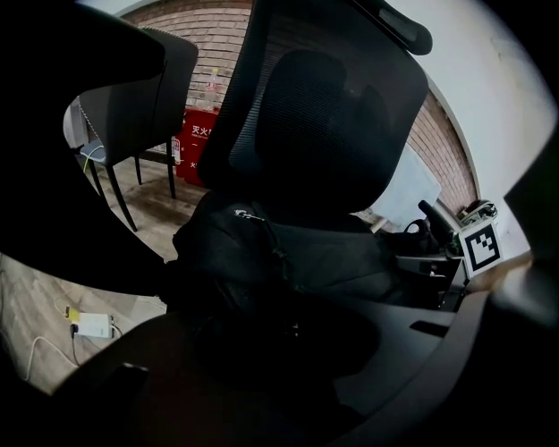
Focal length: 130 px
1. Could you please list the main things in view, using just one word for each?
Chairs, bag, box, wall, floor, cable, marker
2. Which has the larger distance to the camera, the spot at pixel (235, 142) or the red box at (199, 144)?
the red box at (199, 144)
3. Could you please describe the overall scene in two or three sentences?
The photo shows an indoor room through a wide, distorted view, with a dark mesh-backed office chair in the middle and what looks like a black bag on its seat. Another dark chair stands to the left on a wood-look floor, with a red box bearing white Chinese characters behind it. Brick-patterned and white walls form the background, and dark, blurry shapes frame the edges.
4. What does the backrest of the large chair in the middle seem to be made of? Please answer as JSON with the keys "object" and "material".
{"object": "chair backrest", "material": "mesh fabric"}
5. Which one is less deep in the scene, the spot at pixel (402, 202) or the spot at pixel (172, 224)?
the spot at pixel (402, 202)
